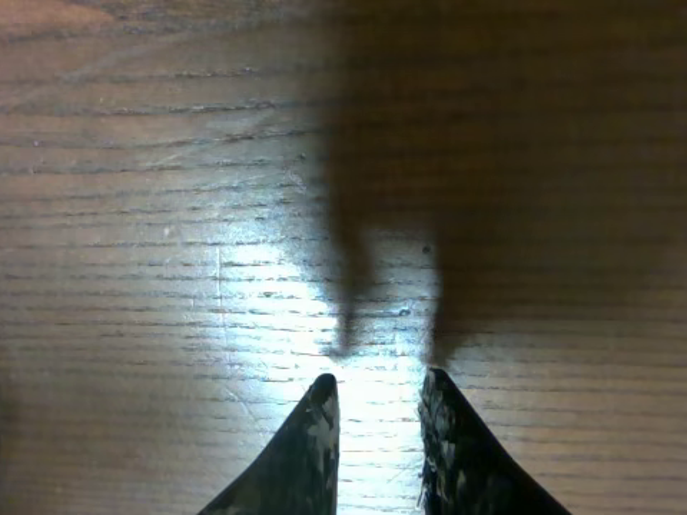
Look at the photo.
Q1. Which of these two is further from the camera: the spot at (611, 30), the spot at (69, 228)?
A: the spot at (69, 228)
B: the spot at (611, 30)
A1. A: the spot at (69, 228)

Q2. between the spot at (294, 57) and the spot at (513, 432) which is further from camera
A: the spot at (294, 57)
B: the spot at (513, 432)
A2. B: the spot at (513, 432)

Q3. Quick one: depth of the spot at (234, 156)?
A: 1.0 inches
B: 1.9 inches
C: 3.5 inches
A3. C: 3.5 inches

